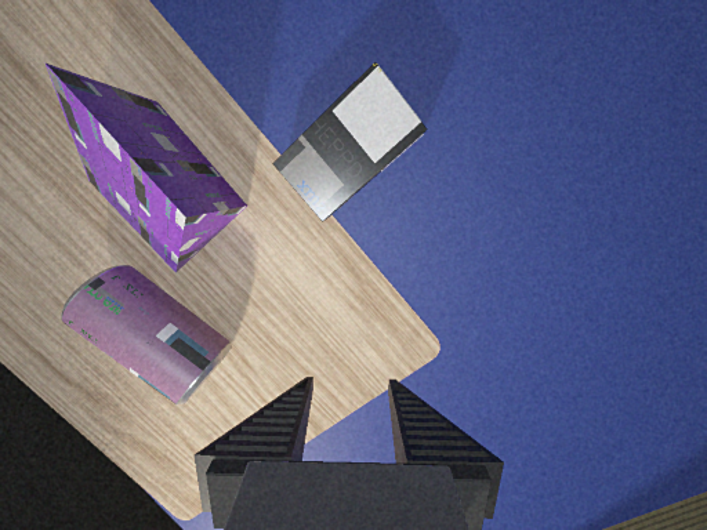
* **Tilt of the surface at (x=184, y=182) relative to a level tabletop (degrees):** 90 degrees
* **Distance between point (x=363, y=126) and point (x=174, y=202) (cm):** 13 cm
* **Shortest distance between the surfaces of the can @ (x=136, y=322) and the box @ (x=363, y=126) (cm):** 14 cm
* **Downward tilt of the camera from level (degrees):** 74 degrees
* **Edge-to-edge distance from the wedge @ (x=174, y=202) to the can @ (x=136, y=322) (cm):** 2 cm
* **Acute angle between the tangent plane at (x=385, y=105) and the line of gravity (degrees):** 90 degrees
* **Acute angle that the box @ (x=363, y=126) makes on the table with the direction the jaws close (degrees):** 42 degrees
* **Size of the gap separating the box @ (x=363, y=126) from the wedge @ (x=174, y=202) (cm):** 5 cm
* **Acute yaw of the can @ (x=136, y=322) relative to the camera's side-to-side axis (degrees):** 40 degrees
